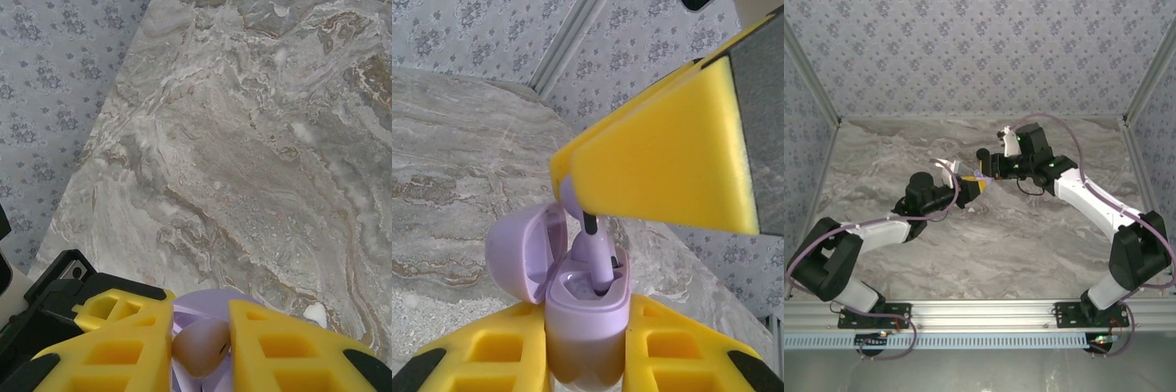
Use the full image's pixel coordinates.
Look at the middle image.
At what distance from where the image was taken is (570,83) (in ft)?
2.534

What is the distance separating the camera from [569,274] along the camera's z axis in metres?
0.082

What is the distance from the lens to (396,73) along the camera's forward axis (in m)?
0.458

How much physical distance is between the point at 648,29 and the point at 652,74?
90mm

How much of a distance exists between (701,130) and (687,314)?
1.535ft

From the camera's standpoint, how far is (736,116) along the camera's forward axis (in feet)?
0.196

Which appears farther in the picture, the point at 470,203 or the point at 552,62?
the point at 552,62

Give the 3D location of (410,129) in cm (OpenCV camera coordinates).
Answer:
(-22.1, -8.3, 39.1)

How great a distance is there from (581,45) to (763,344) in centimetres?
70.5

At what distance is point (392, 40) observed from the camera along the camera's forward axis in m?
0.465

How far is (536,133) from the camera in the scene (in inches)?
23.08

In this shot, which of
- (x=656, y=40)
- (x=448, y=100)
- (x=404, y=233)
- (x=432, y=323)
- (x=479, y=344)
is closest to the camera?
(x=479, y=344)

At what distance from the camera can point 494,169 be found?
43.8 cm

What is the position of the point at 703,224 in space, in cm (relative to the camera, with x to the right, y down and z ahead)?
(2.3, 0.6, 6.5)

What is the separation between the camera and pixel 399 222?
11.56 inches

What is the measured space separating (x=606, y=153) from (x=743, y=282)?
707 millimetres

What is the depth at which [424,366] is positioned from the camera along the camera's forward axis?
57 millimetres

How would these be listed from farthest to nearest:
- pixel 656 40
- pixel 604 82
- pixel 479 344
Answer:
pixel 604 82 → pixel 656 40 → pixel 479 344

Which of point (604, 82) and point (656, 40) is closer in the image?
point (656, 40)

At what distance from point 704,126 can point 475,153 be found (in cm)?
41.9

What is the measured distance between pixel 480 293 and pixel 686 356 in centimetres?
26.1

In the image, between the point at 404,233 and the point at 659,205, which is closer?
the point at 659,205

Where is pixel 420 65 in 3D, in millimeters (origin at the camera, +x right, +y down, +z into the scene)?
(-282, -219, 527)
